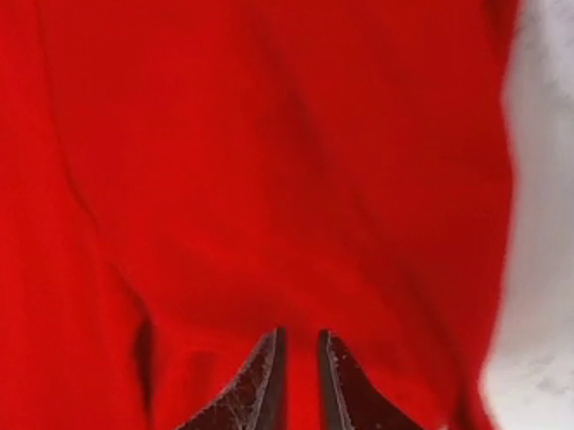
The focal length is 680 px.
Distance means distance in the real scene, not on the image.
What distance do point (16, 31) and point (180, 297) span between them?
9.3 cm

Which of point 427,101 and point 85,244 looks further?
point 85,244

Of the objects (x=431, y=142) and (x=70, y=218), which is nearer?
(x=431, y=142)

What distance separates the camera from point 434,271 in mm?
164

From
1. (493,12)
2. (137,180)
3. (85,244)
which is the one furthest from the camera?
(85,244)

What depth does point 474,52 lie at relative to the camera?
14.9cm

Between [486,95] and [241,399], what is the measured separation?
8.8 cm

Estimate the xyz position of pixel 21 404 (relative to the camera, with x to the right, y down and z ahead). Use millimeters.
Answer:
(-100, 72, 253)

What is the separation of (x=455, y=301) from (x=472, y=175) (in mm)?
32

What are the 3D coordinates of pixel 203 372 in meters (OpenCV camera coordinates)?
(-0.025, 0.048, 0.202)

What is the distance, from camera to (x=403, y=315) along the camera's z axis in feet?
0.557

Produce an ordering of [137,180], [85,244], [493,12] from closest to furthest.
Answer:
1. [493,12]
2. [137,180]
3. [85,244]

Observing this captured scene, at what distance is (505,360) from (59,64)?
14.8cm

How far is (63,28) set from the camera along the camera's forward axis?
0.633 feet

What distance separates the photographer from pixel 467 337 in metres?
0.168

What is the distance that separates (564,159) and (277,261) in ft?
0.248

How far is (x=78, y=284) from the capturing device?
22.2cm

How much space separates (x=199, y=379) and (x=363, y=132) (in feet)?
0.308

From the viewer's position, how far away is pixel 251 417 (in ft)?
0.353

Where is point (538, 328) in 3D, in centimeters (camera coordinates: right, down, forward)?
(6.5, 2.9, 17.0)

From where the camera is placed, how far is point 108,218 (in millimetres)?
200

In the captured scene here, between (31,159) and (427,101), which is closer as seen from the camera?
(427,101)

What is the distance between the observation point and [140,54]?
18.2cm
